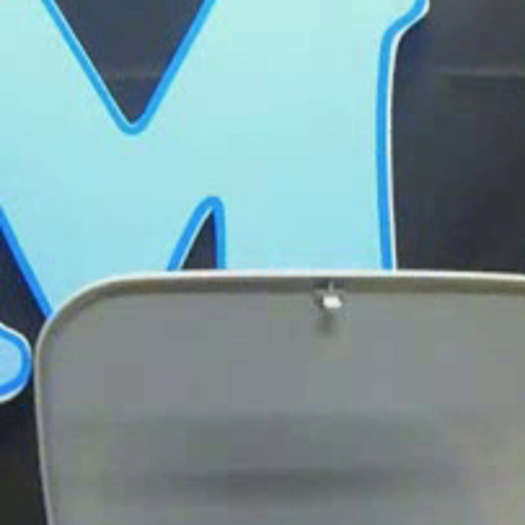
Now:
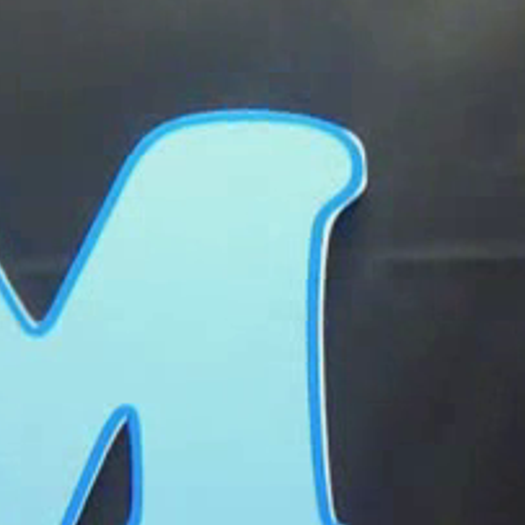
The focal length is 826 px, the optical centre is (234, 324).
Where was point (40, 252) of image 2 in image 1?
[135, 62]
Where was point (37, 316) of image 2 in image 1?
[132, 117]
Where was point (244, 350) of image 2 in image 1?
[319, 151]
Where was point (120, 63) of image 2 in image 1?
out of view
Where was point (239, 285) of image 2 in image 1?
[315, 94]
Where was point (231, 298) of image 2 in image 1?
[308, 105]
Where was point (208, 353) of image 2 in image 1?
[287, 152]
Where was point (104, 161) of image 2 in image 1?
out of view
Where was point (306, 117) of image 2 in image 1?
out of view
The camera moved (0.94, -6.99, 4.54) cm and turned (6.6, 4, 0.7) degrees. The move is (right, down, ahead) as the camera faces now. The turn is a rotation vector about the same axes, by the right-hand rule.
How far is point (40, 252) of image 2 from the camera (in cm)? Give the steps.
Match in image 1: (135, 62)
Lens distortion: too large to triangulate
Estimated depth ≈ 40.0 cm
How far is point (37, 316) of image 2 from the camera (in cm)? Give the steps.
Match in image 1: (132, 117)
Lens distortion: too large to triangulate
Estimated depth ≈ 39.6 cm
